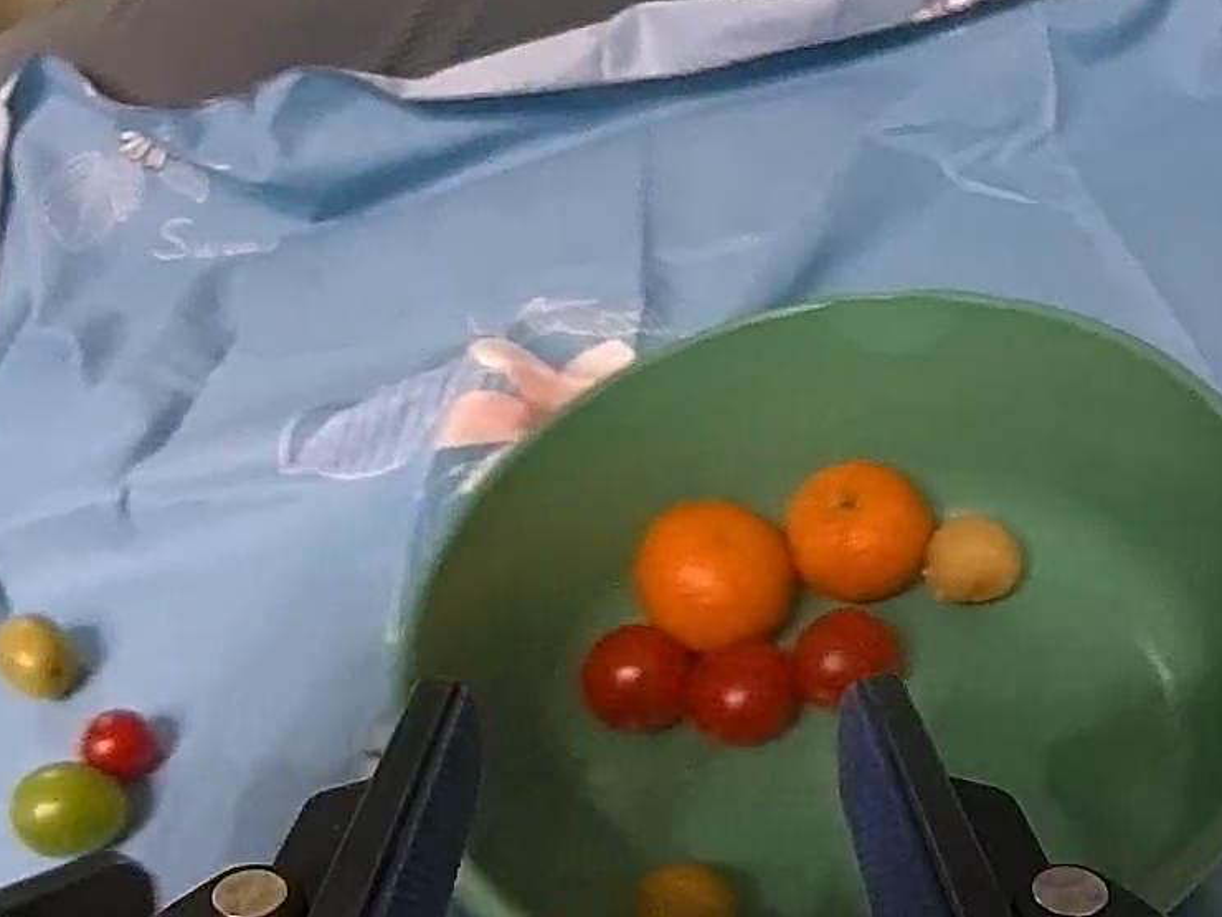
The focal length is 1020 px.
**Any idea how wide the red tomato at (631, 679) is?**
2.9 cm

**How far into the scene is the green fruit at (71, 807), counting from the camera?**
28.6 cm

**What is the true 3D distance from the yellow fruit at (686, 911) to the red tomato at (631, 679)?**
7.2 cm

